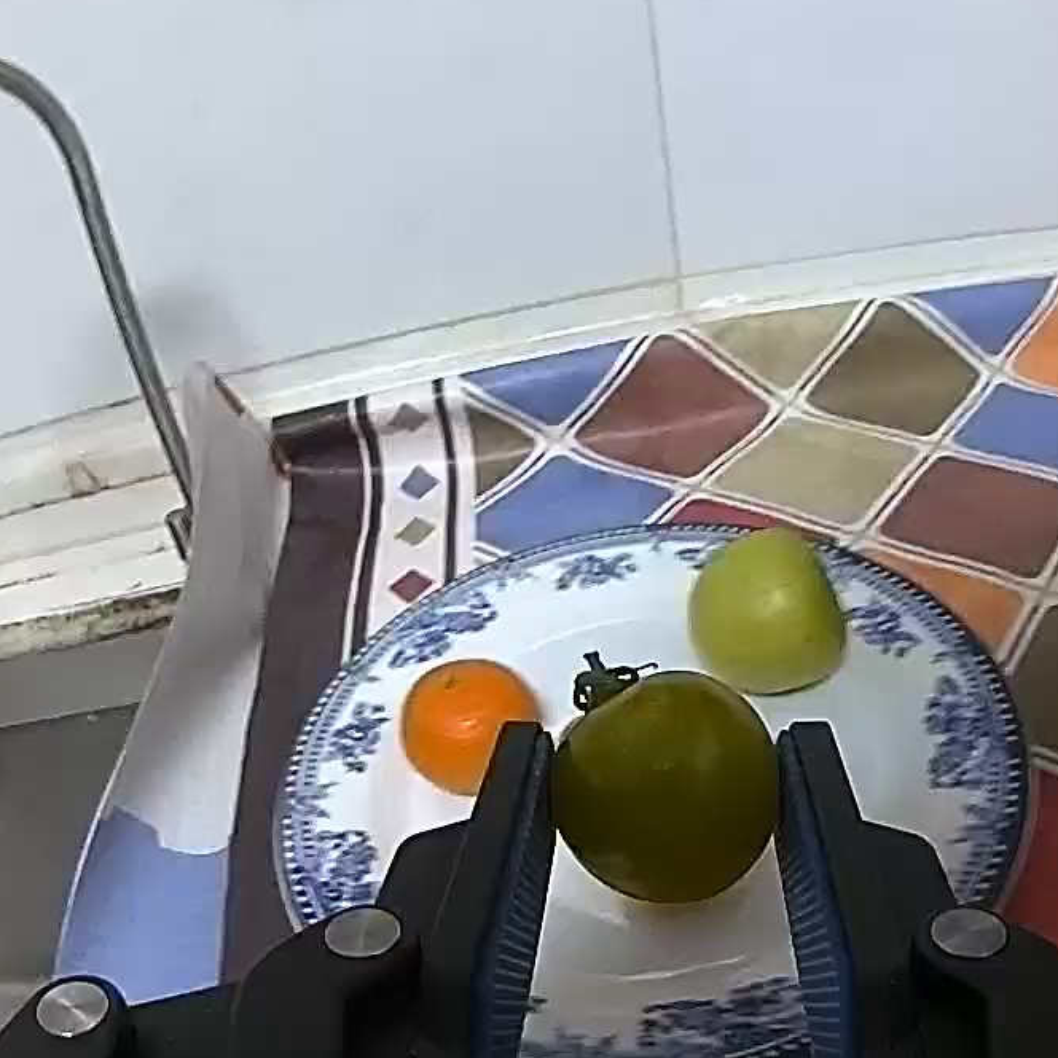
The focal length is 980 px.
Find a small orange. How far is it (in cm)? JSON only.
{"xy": [456, 709], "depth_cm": 27.2}
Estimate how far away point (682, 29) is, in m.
0.40
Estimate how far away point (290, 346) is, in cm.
43.2
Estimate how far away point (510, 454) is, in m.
0.45
